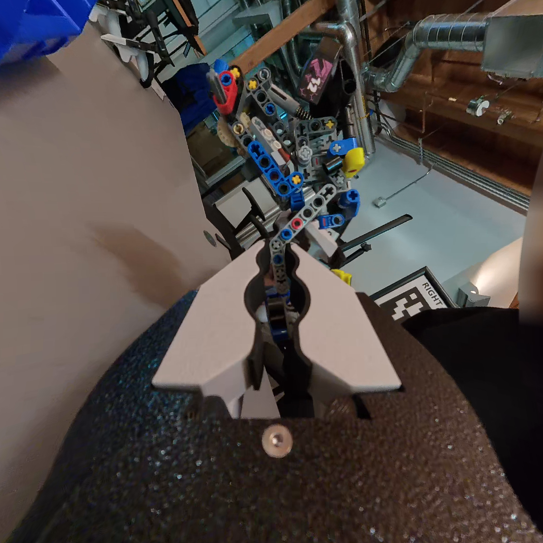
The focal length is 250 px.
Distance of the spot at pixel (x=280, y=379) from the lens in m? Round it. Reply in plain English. Somewhere near 0.5 meters.
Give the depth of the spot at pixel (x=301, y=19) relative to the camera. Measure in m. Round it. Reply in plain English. Estimated at 3.0 meters.
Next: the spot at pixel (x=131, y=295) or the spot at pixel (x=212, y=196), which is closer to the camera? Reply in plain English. The closer one is the spot at pixel (x=131, y=295).
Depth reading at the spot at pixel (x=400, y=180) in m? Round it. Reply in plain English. Around 3.4 meters.
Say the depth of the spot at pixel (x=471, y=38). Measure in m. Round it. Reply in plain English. Maybe 1.7 meters.
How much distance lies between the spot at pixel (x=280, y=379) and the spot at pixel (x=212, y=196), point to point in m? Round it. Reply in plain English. roughly 4.4 meters
